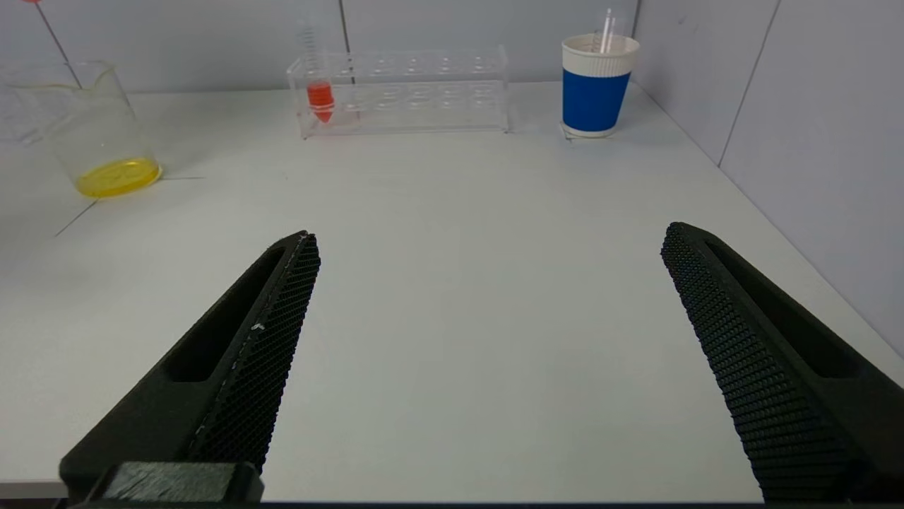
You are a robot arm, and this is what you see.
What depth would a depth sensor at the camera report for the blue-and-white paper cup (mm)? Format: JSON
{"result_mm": 450}
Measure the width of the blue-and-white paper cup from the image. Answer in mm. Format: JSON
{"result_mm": 63}
